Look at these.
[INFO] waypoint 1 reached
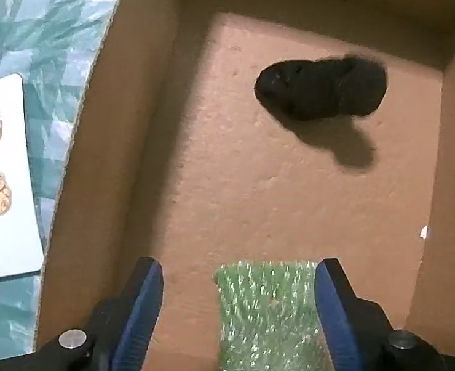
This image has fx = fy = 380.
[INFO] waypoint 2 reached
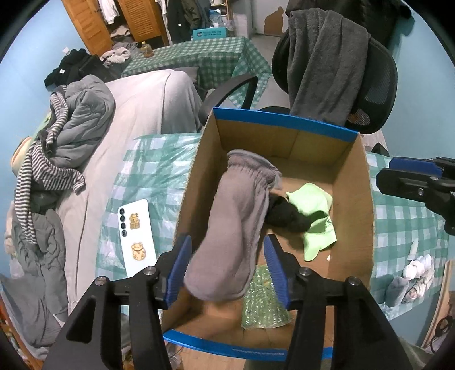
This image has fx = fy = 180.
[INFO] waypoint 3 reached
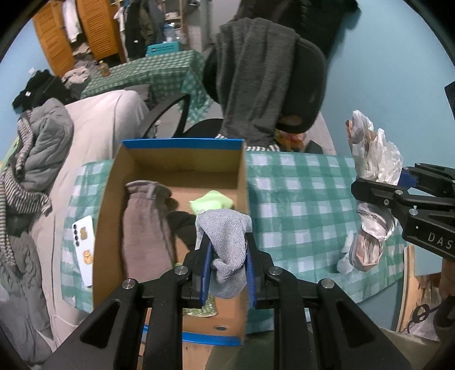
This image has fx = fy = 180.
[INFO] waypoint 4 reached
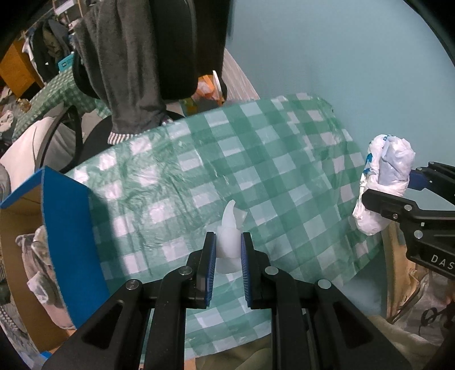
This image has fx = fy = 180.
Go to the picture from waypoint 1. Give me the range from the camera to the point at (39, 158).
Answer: Seen from the camera, the point at (39, 158) lies at a depth of 268 millimetres.
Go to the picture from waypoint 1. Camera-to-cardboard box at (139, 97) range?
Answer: Along the camera's viewing axis, the cardboard box at (139, 97) is 231 millimetres out.
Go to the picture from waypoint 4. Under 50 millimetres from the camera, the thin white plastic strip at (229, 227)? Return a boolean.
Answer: false
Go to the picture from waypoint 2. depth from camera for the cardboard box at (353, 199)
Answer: The cardboard box at (353, 199) is at a depth of 206 millimetres.
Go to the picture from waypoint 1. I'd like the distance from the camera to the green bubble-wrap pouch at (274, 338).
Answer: From the lens, the green bubble-wrap pouch at (274, 338) is about 231 millimetres away.
